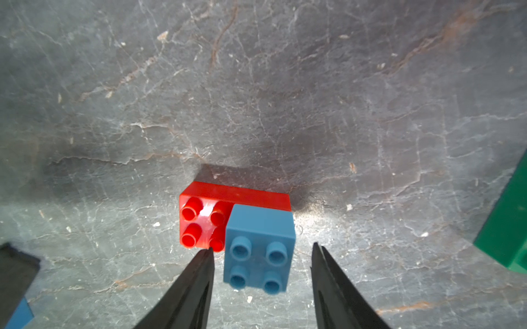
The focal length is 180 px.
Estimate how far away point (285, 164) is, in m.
0.115
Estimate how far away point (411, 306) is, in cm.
13.5
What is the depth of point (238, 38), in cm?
10.0
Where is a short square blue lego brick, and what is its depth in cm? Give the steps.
Pixel: (260, 237)
Edges: (225, 244), (292, 254)
Size in the image = sqrt((292 - 225)^2 + (254 - 244)^2) = 68 px
Actual size ≈ 3.2 cm
Depth = focal length * actual size / size in the image = 180 * 3.2 / 68 = 8.5 cm
